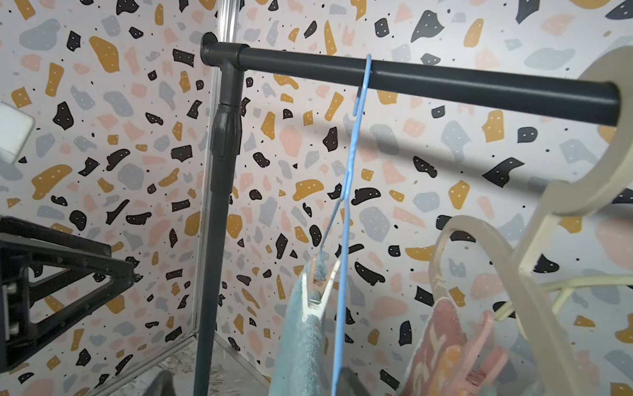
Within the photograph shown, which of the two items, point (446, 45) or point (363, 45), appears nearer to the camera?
point (446, 45)

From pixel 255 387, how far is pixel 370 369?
29.8 centimetres

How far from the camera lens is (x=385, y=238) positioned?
611 millimetres

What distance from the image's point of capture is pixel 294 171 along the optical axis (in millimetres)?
683

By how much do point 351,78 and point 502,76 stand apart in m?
0.09

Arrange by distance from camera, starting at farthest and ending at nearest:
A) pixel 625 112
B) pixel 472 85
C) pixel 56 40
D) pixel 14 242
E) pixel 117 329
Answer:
pixel 117 329
pixel 56 40
pixel 472 85
pixel 625 112
pixel 14 242

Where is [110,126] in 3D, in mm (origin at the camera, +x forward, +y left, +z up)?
(553, 398, 130)

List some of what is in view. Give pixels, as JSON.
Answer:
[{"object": "pale blue towel", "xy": [292, 365]}]

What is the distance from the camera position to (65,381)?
604mm

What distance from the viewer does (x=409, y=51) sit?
1.800 ft

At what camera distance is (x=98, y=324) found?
638 millimetres

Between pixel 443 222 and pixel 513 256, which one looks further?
pixel 443 222

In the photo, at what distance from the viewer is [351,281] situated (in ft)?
2.16

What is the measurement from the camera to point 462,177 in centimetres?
54.2

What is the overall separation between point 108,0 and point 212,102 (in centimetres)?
27.9

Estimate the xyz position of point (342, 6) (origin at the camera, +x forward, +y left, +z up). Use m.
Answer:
(0.584, -0.040, 0.313)

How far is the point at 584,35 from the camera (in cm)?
45.8

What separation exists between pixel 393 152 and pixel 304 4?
12.25 inches
